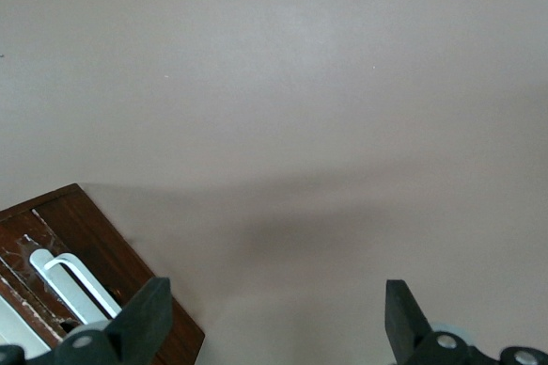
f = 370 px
> Left of the end effector or right of it, where's the long white bar handle seen at (43, 261)?
(A) right
(B) left
B
> How much distance separates the camera from the long white bar handle seen at (43, 261)?
(A) 456mm
(B) 248mm
A
